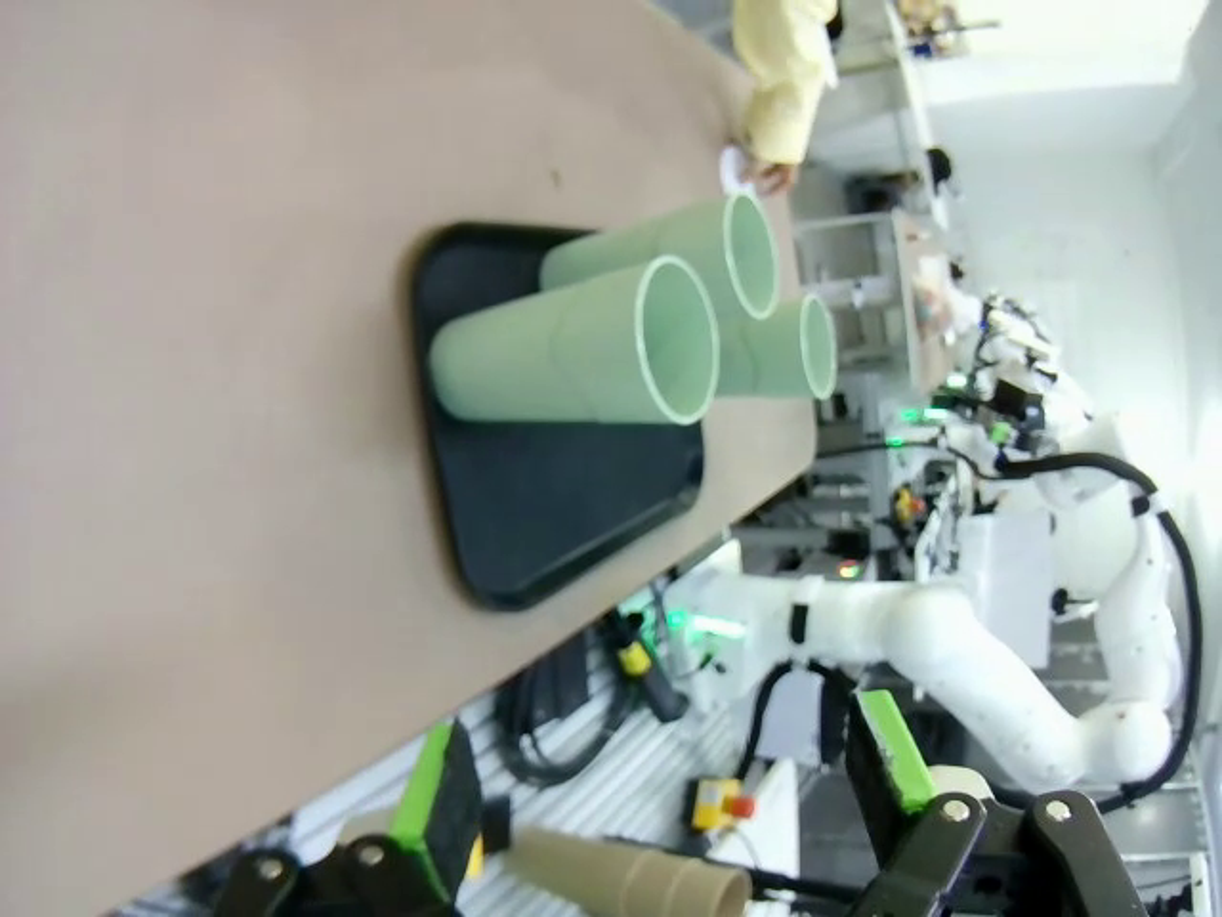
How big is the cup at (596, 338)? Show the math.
True size ≈ 17.1 cm
Opposite edges: (436, 336), (719, 341)
Size in the image = √((719 − 436)² + (341 − 336)²) = 283 px
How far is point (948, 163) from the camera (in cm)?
298.3
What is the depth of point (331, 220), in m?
0.35
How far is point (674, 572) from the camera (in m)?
0.97
